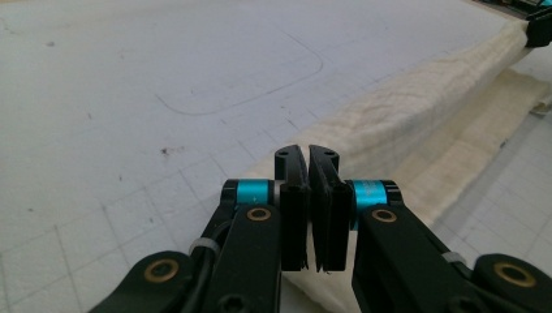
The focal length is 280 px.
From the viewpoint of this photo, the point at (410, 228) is 6.6 cm away.
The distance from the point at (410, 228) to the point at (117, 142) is 16.0 cm.
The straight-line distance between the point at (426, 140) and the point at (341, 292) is 13.5 cm.
